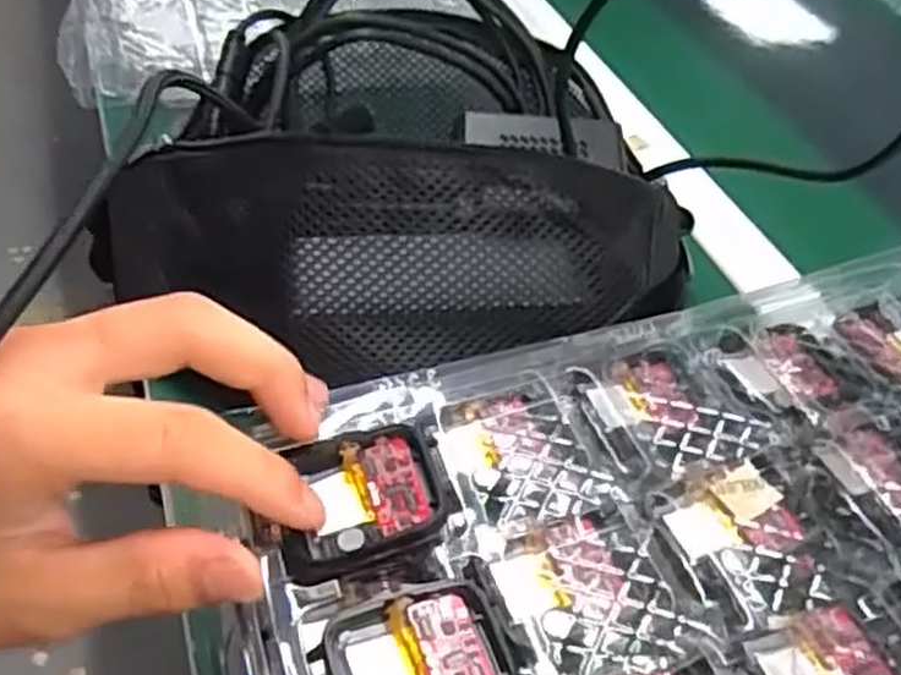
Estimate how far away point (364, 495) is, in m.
0.243
